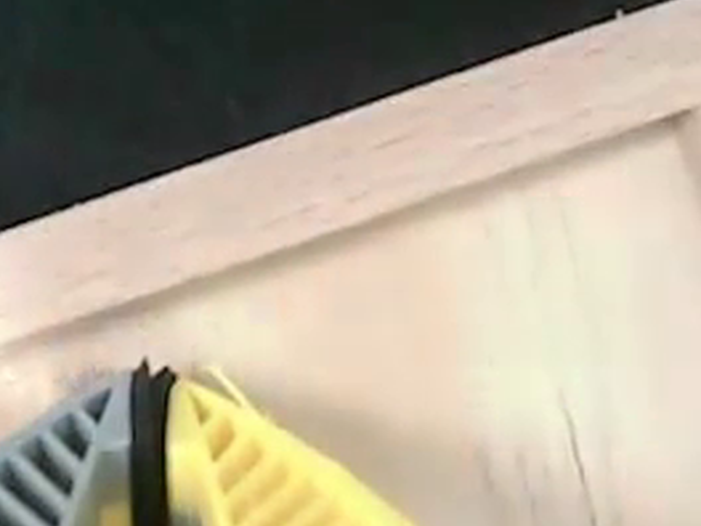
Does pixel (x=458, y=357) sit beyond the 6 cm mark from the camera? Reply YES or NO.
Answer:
YES
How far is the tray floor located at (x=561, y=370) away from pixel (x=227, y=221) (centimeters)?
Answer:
4.0 cm
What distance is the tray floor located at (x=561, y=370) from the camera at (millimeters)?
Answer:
134 mm
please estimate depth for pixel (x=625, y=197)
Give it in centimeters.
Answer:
13.1 cm
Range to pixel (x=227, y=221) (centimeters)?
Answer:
12.5 cm
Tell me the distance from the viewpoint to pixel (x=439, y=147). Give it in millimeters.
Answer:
126 mm
